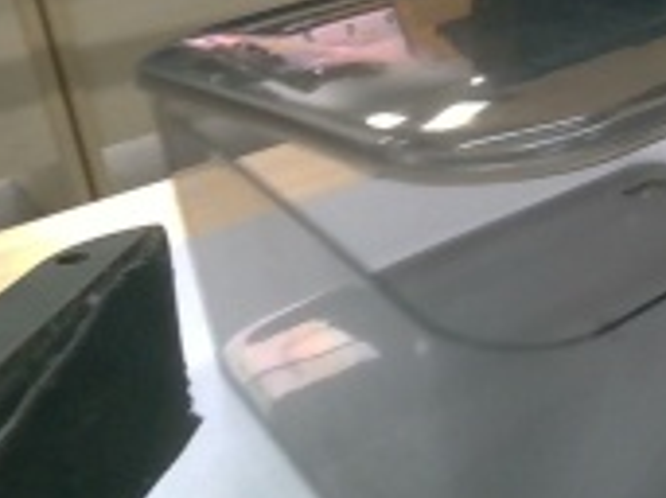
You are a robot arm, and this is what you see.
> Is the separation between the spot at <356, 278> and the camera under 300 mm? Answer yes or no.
Yes
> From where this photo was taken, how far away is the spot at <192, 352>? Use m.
0.296
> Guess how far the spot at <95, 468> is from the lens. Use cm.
8.1
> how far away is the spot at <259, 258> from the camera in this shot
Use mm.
203
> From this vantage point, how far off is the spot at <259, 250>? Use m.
0.201
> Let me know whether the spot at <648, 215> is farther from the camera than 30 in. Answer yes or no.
No
